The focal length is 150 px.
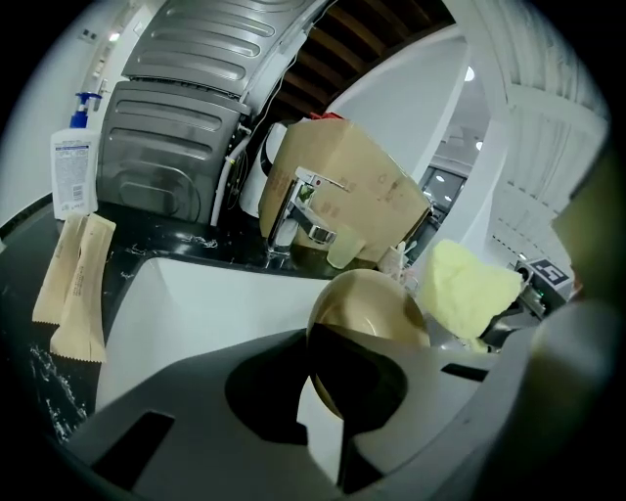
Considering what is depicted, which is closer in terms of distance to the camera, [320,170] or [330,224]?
[320,170]

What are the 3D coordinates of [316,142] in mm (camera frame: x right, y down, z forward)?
(8, -276, 327)

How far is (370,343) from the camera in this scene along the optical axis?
0.222 feet

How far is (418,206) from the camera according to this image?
1.645ft

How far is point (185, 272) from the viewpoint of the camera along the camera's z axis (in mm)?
169

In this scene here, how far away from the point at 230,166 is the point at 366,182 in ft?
1.425

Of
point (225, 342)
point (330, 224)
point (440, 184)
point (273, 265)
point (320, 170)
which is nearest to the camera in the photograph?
point (225, 342)

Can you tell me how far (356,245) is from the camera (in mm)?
350

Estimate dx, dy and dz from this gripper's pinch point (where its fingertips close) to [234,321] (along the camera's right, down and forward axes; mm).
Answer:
(-104, 33, 47)

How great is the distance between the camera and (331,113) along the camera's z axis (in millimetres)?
433

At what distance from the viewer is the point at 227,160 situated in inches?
15.82

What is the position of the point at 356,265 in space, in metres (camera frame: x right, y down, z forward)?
(0.135, 0.048, 0.449)

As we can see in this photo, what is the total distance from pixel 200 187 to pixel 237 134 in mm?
218

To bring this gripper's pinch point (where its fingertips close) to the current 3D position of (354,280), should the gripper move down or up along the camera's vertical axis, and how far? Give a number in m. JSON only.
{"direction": "up", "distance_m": 0.026}

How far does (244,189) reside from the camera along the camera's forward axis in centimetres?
109.5

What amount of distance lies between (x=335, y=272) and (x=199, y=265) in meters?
0.279

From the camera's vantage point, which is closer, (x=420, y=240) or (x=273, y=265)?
(x=273, y=265)

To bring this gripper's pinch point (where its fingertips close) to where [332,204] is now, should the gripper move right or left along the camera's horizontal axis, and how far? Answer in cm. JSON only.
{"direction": "right", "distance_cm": 4.0}

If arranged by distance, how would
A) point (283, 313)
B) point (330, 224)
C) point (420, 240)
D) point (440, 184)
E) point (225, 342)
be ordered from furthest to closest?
point (440, 184)
point (420, 240)
point (330, 224)
point (283, 313)
point (225, 342)

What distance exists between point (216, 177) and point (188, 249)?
0.353 metres

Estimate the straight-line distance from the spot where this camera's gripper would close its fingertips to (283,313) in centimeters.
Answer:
11.3

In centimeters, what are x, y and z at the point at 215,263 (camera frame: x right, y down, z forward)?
(-15.0, 2.1, 20.2)

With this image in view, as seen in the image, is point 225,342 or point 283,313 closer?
point 225,342

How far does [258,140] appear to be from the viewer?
1.169 meters

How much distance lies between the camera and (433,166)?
3.801 metres

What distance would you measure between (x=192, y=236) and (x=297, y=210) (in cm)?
18.7

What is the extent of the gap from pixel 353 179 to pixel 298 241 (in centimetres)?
21.5
